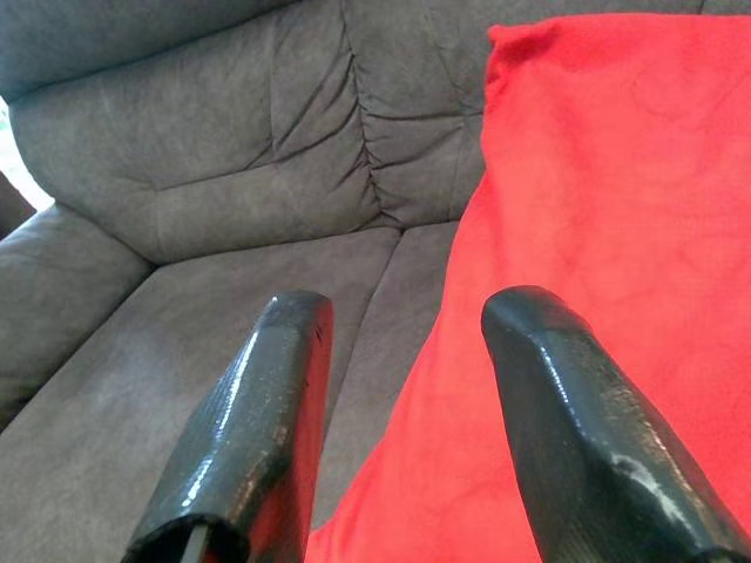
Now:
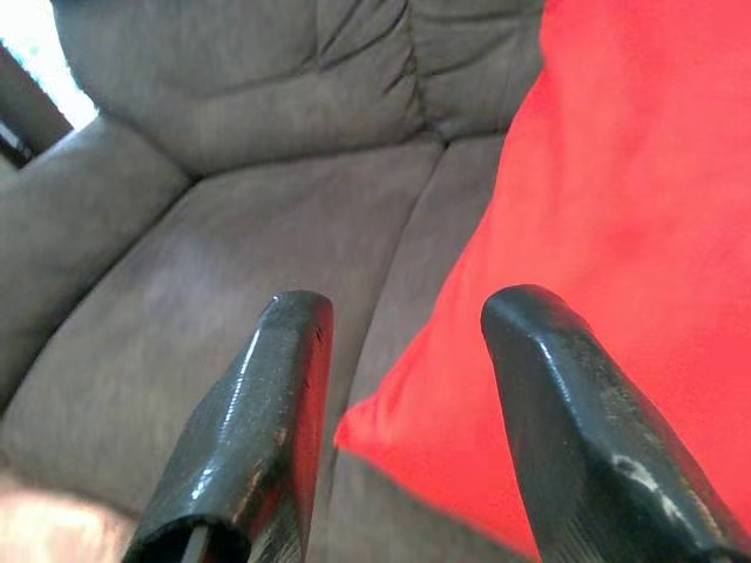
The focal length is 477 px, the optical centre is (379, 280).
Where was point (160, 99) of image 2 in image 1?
[116, 191]
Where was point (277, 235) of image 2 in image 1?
[234, 331]
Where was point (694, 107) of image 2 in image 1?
[624, 215]
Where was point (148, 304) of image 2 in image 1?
[95, 411]
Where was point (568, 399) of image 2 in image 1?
on the gripper
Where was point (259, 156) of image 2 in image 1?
[218, 245]
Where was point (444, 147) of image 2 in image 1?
[399, 234]
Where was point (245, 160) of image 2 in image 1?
[203, 248]
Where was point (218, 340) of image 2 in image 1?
[169, 452]
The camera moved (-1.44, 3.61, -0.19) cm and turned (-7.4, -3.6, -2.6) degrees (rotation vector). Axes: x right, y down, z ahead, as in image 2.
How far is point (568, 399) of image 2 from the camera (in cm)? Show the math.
Match in image 1: it moves with the camera, so can't triangulate
Depth by eye ≈ 6.4 cm
